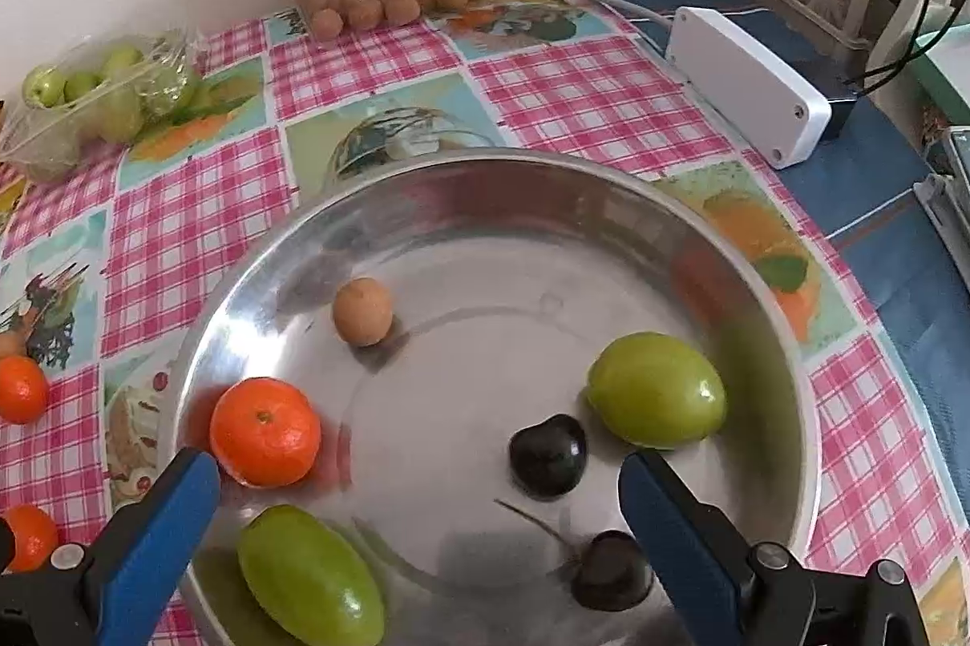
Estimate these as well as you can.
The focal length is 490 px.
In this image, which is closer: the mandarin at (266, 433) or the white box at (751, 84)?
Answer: The mandarin.
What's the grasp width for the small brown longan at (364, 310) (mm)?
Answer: 24mm.
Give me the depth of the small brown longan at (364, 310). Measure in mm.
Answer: 188mm.
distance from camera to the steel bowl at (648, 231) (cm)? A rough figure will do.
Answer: 18cm.
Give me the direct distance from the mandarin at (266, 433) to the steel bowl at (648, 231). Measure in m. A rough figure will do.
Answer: 0.16m.
